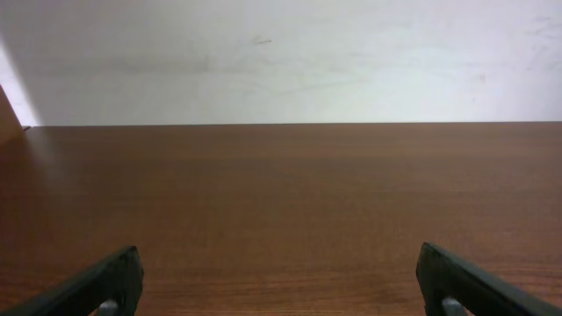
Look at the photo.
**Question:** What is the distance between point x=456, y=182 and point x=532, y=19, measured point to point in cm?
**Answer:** Close to 37.7 cm.

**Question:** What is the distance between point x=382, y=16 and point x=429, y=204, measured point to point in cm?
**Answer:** Close to 35.6 cm.

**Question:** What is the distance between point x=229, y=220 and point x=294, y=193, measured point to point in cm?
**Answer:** Close to 10.1 cm.

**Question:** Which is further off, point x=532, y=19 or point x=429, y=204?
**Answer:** That would be point x=532, y=19.

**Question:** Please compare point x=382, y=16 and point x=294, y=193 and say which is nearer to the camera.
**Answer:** Point x=294, y=193 is closer.

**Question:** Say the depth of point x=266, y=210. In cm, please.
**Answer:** 37.8 cm, roughly.

